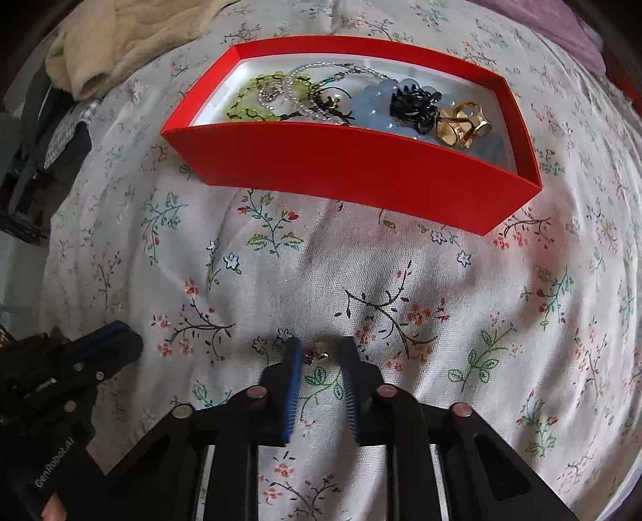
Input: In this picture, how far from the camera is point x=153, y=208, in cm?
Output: 13.8 cm
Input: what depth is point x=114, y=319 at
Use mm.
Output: 133 mm
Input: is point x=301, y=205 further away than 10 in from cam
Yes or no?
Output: No
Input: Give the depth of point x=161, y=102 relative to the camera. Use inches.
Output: 7.4 in
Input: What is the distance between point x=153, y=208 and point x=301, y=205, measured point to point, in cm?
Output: 10.7 cm
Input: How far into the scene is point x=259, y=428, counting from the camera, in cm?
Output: 6.5 cm
